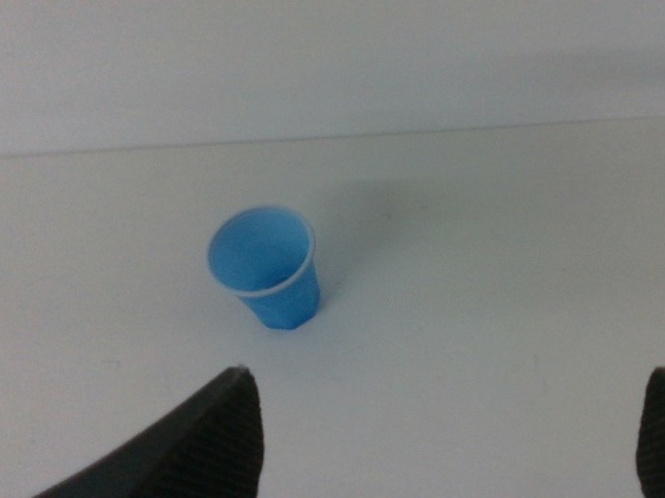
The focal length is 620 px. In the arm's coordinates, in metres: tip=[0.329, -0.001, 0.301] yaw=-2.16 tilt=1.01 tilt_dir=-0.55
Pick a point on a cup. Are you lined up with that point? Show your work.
Cup: pixel (268, 270)
Spot straight below the gripper: below the picture
Error right in the picture ≈ -0.135 m
Error up in the picture ≈ 0.233 m
Picture right, in the arm's axes = (cos(yaw), sin(yaw)) = (cos(-2.16), sin(-2.16)) = (-0.556, -0.831)
Picture up, in the arm's axes = (-sin(yaw), cos(yaw)) = (0.831, -0.556)
Move = error right · picture right + error up · picture up = -0.135 · (-0.556, -0.831) + 0.233 · (0.831, -0.556) = (0.269, -0.017) m
Goal = tip + move = (0.329, -0.001) + (0.269, -0.017) = (0.598, -0.018) m
Distance to move = √(0.269² + (-0.017)²) = 0.270 m
Lined up (within 0.02 m)? 0.270 ≥ 0.02, so no
